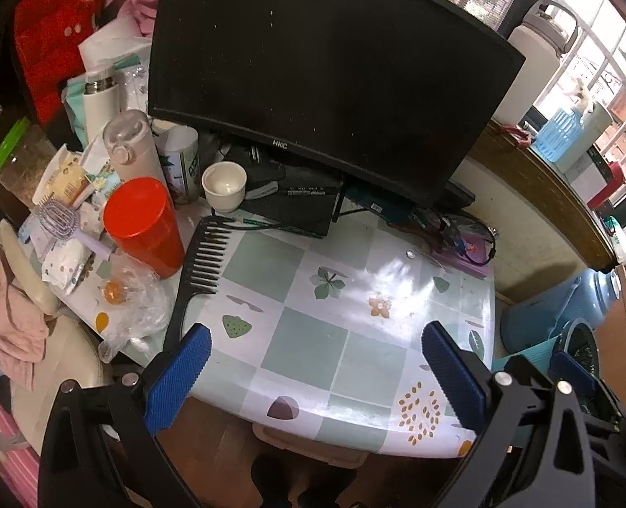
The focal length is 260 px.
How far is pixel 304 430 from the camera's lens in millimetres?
282

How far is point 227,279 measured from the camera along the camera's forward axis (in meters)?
0.36

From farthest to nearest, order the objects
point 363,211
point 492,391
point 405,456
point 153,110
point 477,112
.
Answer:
point 363,211 > point 153,110 > point 405,456 > point 477,112 > point 492,391

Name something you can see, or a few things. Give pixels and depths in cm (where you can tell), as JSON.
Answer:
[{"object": "crumpled clear wrapper", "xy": [130, 302]}, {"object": "black comb", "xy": [197, 264], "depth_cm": 36.0}]

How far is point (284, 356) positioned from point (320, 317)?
77 millimetres

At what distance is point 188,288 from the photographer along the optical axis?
1.115 feet

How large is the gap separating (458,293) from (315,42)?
18.79 inches

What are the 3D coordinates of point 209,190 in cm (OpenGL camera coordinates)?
(-15.7, 9.6, -36.2)

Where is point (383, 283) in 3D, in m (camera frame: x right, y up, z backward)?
(0.117, -0.049, -0.411)

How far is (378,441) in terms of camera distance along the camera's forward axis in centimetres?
28.5

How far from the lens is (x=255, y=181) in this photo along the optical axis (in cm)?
41.9

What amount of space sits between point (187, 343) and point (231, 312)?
0.864 feet

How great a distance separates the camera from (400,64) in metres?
0.24

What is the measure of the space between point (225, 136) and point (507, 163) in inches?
21.91

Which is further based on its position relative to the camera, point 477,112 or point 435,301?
point 435,301

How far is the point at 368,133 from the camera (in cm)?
32.0

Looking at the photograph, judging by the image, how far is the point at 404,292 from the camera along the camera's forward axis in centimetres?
41.1
